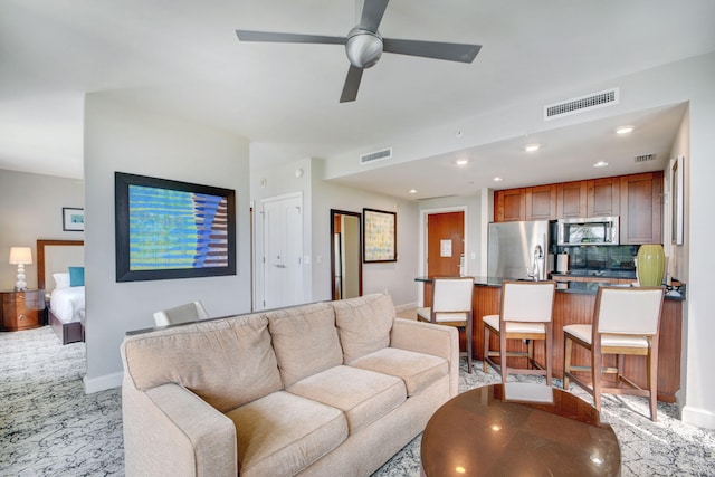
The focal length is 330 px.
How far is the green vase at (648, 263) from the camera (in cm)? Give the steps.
Edge pixels: (650, 244), (650, 286)
Actual size ≈ 34.4 cm
Size in the image = 286 − 244 = 42 px
Distance from the camera = focal length × actual size / size in the image = 330 × 34.4 / 42 = 270.3 cm
